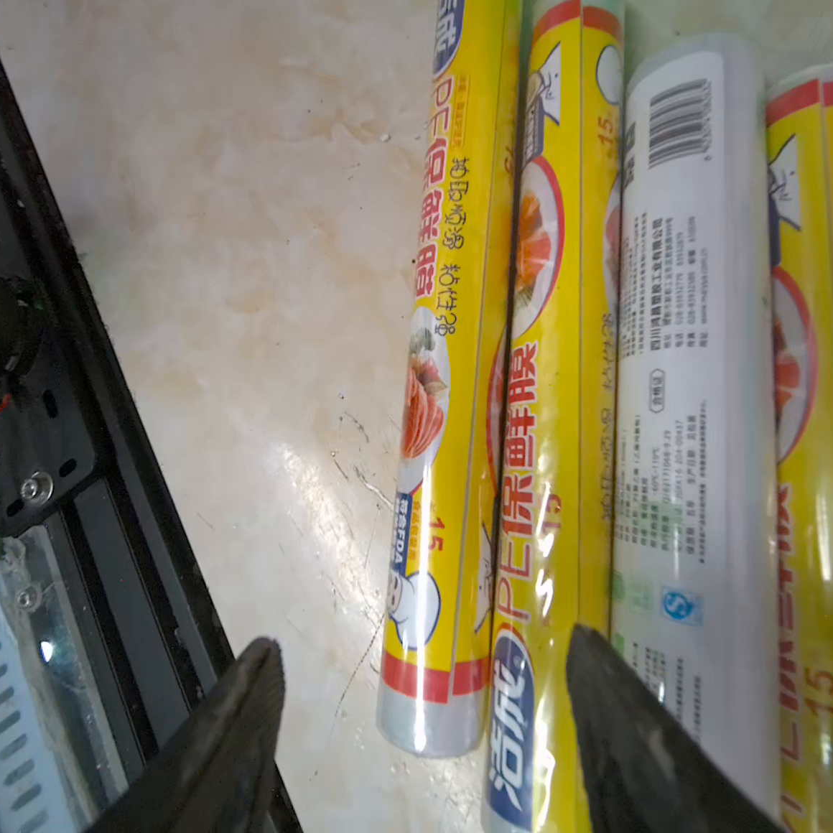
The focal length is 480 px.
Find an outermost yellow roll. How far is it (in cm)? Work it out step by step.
Pixel: (444, 345)
Edges: (407, 359), (505, 367)
Size in pixels = sqrt((505 - 407)^2 + (367 - 359)^2) = 98 px
True size ≈ 3.8 cm
Depth = focal length * true size / size in pixels = 480 * 3.8 / 98 = 18.6 cm
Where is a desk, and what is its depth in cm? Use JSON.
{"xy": [235, 270], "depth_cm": 25.5}
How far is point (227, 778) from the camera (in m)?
0.065
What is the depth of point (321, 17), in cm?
27.0
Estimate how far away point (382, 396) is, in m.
0.226
